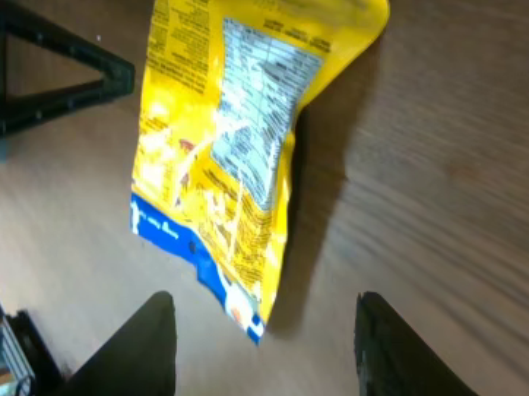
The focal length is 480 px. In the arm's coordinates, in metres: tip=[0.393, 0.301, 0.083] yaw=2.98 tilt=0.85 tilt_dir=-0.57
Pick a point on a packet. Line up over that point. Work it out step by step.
Packet: at (260, 28)
Spot straight below the gripper: (457, 227)
Gap right in the image ≈ -0.071 m
Gap up in the image ≈ 0.068 m
Image right, in the arm's axes = (cos(yaw), sin(yaw)) = (cos(2.98), sin(2.98)) = (-0.987, 0.161)
Image up, in the arm's axes = (-sin(yaw), cos(yaw)) = (-0.161, -0.987)
Move = gap right × image right + gap up × image up = -0.071 × (-0.987, 0.161) + 0.068 × (-0.161, -0.987) = (0.059, -0.079) m
Goal = tip + move = (0.393, 0.301) + (0.059, -0.079) = (0.452, 0.222) m
Distance to move = √(0.059² + (-0.079)²) = 0.099 m
Lined up before moving (within 0.02 m)? 0.099 ≥ 0.02, so no
